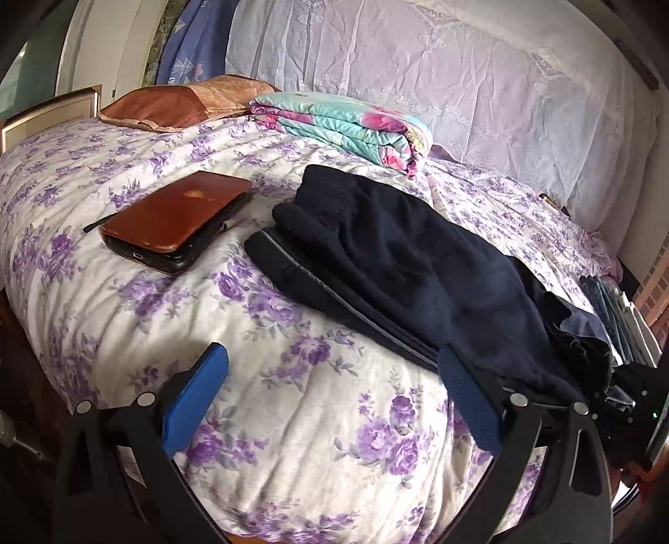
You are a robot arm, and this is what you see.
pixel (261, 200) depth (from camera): 24.9cm
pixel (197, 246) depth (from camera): 15.9cm
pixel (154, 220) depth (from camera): 15.0cm
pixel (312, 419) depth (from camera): 10.3cm
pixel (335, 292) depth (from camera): 15.0cm
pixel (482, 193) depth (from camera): 68.8cm
